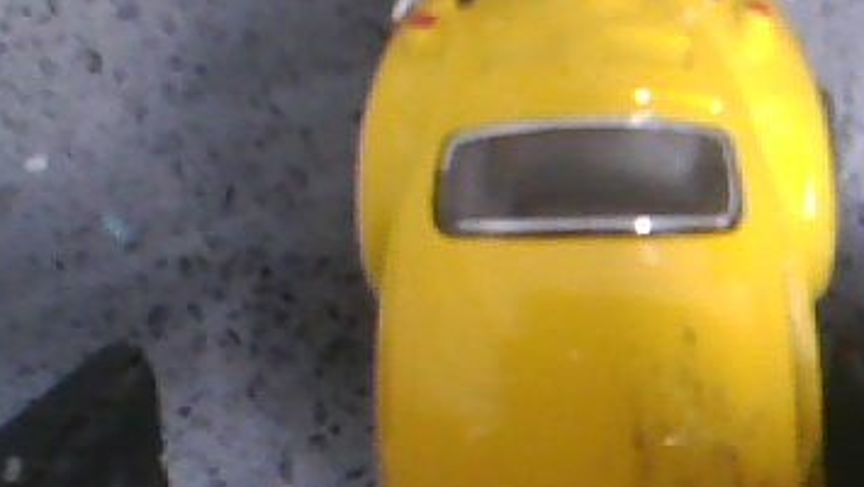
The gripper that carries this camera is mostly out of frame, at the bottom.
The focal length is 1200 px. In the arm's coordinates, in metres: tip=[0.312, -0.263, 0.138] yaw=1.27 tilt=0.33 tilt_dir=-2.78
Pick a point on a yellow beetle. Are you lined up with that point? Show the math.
Yellow beetle: at (595, 191)
Going straight down, the gripper lands at: (476, 485)
Offset right in the picture ≈ 0.012 m
Offset up in the picture ≈ 0.032 m
Picture right, in the arm's axes = (cos(yaw), sin(yaw)) = (cos(1.27), sin(1.27)) = (0.296, 0.955)
Picture up, in the arm's axes = (-sin(yaw), cos(yaw)) = (-0.955, 0.296)
Move = offset right × picture right + offset up × picture up = 0.012 × (0.296, 0.955) + 0.032 × (-0.955, 0.296) = (-0.027, 0.021) m
New position = tip + move = (0.312, -0.263) + (-0.027, 0.021) = (0.285, -0.242) m
Length of the move = √((-0.027)² + 0.021²) = 0.034 m
Lined up (within 0.02 m)? 0.034 ≥ 0.02, so no
